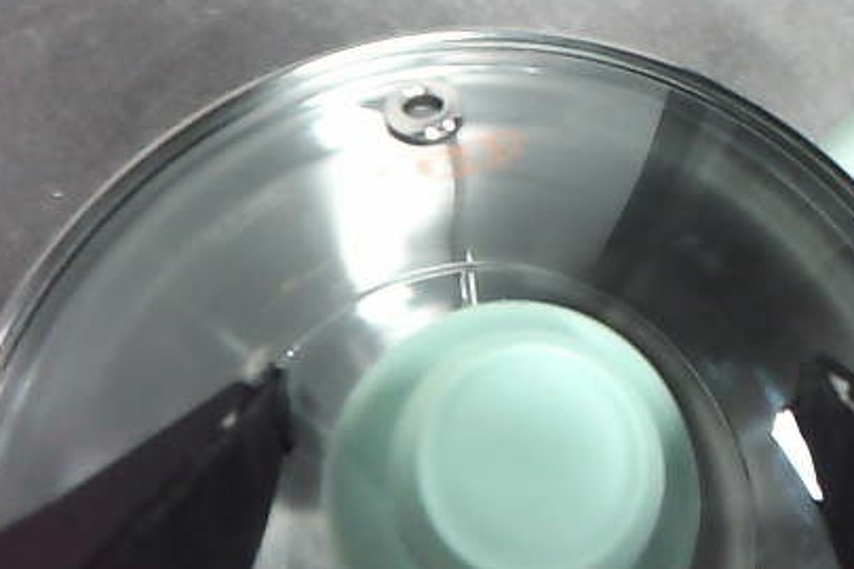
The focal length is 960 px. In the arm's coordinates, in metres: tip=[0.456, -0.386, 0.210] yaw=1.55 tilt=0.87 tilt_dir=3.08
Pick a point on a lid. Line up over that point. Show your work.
Lid: at (391, 186)
Spot straight below the gripper: (553, 390)
Error right in the picture ≈ -0.028 m
Error up in the picture ≈ 0.051 m
Picture right, in the arm's axes = (cos(yaw), sin(yaw)) = (cos(1.55), sin(1.55)) = (0.021, 1.000)
Picture up, in the arm's axes = (-sin(yaw), cos(yaw)) = (-1.000, 0.021)
Move = error right × picture right + error up × picture up = -0.028 × (0.021, 1.000) + 0.051 × (-1.000, 0.021) = (-0.052, -0.027) m
Target = tip + move = (0.456, -0.386) + (-0.052, -0.027) = (0.404, -0.413) m
Distance to move = √((-0.052)² + (-0.027)²) = 0.059 m
Lined up before the move (within 0.02 m)? 0.059 ≥ 0.02, so no
